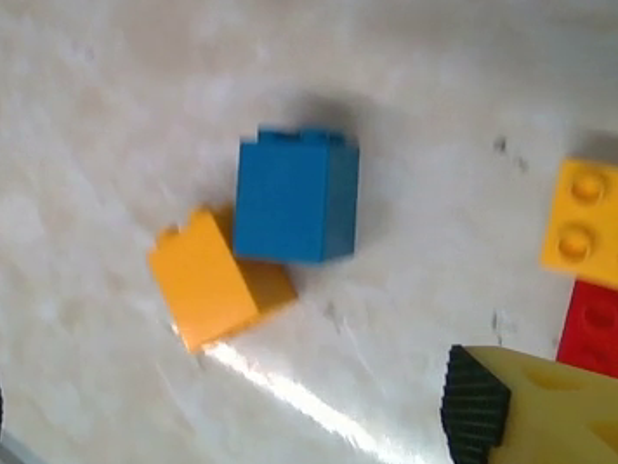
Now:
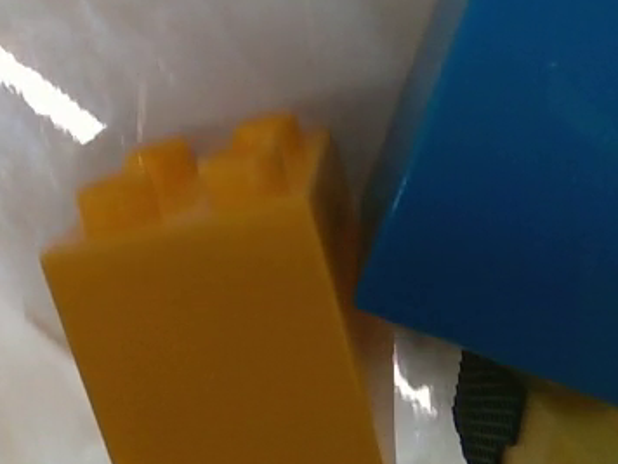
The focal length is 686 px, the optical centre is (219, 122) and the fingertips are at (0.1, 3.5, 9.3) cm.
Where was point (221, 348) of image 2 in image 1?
[199, 274]
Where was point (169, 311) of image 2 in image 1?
[182, 264]
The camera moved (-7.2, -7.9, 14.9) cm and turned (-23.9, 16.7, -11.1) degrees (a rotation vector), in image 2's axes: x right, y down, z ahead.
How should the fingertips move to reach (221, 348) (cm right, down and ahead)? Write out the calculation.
Same point in image 1: (199, 274)
Lens distortion: small
Corrected for the turn = (199, 274) rotated by (23.9, -16.7, 11.1) degrees = (-12, -44)
Shift in y = -44 - 348 = -392 px
Pixels from centre = -44 - 122 = -166 px
Depth = (focal length * move down - pixels from centre * move ahead) / shift = (686 * (-7.9) - (-166) * 14.9) / (-392) = (-5419.4 - (-2473.4)) / (-392) = -2946 / (-392) = 7.5 cm
Right of the camera = (x - centre x) * depth / focal length = (221 - 219) * 7.5 / 686 = 0.0 cm
Down from the camera = (y - centre y) * depth / focal length = (348 - 122) * 7.5 / 686 = 2.5 cm
From the fingertips = (right, down, depth) - fingertips = (0.0, 2.5, 7.5) - (0.1, 3.5, 9.3) = (-0.1, -1.0, -1.8) cm
Between the fingers? maybe
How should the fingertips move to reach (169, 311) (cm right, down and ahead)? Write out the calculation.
Same point in image 1: (182, 264)
Lens distortion: small
Corrected for the turn = (182, 264) rotated by (23.9, -16.7, 11.1) degrees = (-30, -58)
Shift in y = -58 - 311 = -369 px
Pixels from centre = -58 - 122 = -180 px
Depth = (focal length * move down - pixels from centre * move ahead) / shift = (686 * (-7.9) - (-180) * 14.9) / (-369) = (-5419.4 - (-2682)) / (-369) = -2737.4 / (-369) = 7.4 cm
Right of the camera = (x - centre x) * depth / focal length = (169 - 219) * 7.4 / 686 = -0.5 cm
Down from the camera = (y - centre y) * depth / focal length = (311 - 122) * 7.4 / 686 = 2.0 cm
From the fingertips = (right, down, depth) - fingertips = (-0.5, 2.0, 7.4) - (0.1, 3.5, 9.3) = (-0.6, -1.5, -1.9) cm
Between the fingers? no
